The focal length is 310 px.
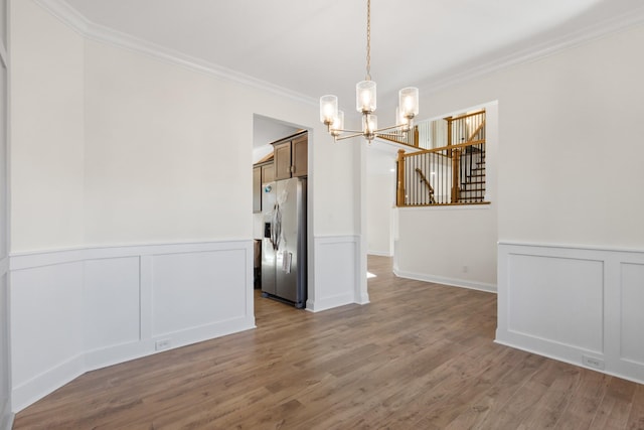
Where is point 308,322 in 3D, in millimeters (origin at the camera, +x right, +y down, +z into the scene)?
(-157, 1241, 3611)

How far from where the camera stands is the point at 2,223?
5.86 feet

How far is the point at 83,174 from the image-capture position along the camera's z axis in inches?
98.1

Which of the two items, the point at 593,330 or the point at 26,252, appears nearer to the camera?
the point at 26,252

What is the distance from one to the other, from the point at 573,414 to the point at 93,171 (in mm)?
3801

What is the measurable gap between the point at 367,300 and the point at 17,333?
11.9 feet

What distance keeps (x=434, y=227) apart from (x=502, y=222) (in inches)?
116

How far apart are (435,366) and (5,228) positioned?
3.12 meters

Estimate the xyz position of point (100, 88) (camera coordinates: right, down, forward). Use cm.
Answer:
(-182, -104, 257)

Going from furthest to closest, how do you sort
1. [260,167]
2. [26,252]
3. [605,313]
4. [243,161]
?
[260,167], [243,161], [605,313], [26,252]

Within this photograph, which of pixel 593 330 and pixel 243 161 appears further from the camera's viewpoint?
pixel 243 161

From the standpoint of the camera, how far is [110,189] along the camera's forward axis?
261 cm

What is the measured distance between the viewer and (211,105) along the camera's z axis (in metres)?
3.20

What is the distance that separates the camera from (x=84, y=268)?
2482 millimetres

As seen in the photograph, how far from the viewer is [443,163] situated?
744cm

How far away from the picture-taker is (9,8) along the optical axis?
1983 mm

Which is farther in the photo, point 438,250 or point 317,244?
point 438,250

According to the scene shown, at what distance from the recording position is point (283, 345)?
9.69 feet

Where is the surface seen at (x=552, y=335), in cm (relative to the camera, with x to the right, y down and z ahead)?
(203, 106, 276)

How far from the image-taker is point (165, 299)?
2.88 metres

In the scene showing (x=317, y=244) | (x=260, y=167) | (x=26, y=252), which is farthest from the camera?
(x=260, y=167)

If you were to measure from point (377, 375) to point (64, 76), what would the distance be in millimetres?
3271

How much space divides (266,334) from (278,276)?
1.33m
